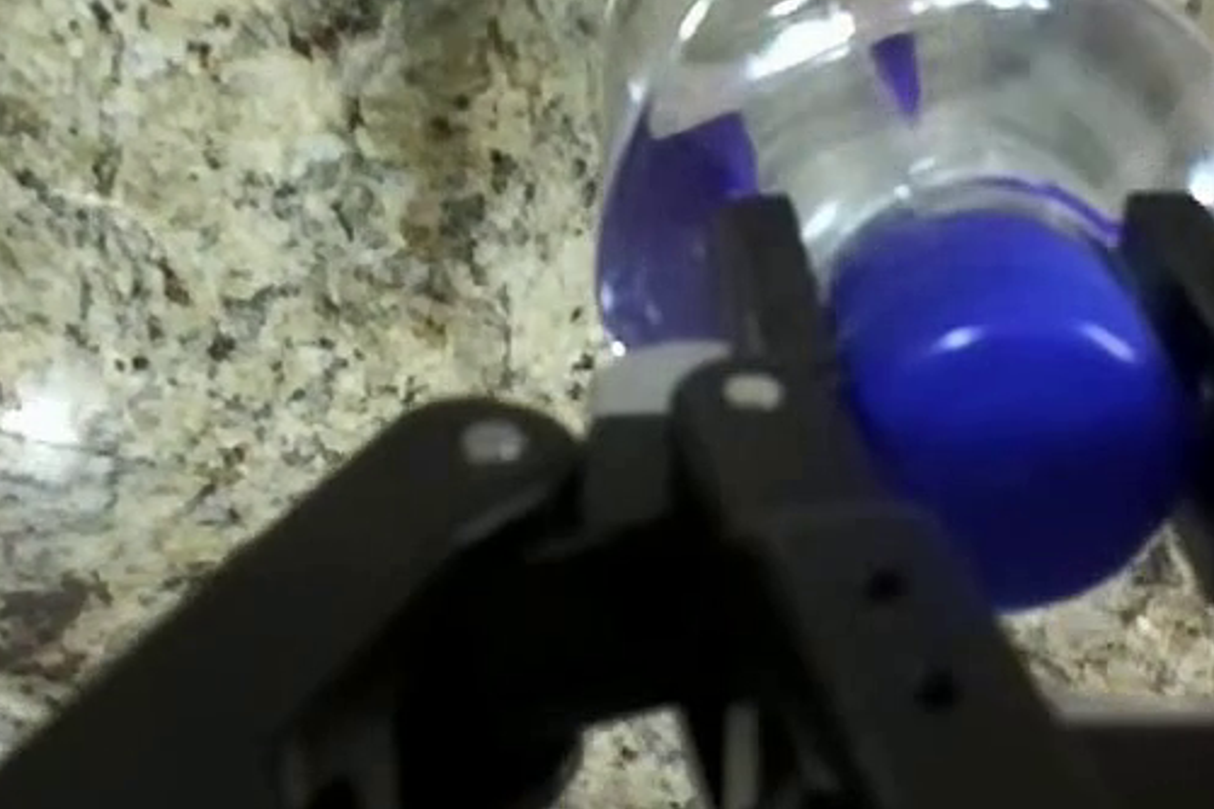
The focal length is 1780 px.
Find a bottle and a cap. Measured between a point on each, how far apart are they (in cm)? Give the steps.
Bottle: pixel (895, 56), depth: about 16.8 cm
Cap: pixel (1014, 388), depth: about 13.6 cm
Offset across the image: about 2.8 cm
Depth offset = 16.8 - 13.6 = 3.2 cm
Total distance = sqrt(offset across the image^2 + depth offset^2) = sqrt(2.8^2 + 3.2^2) = 4.3 cm
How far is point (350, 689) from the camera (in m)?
0.096
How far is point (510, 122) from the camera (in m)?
0.357
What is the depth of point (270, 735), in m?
0.091
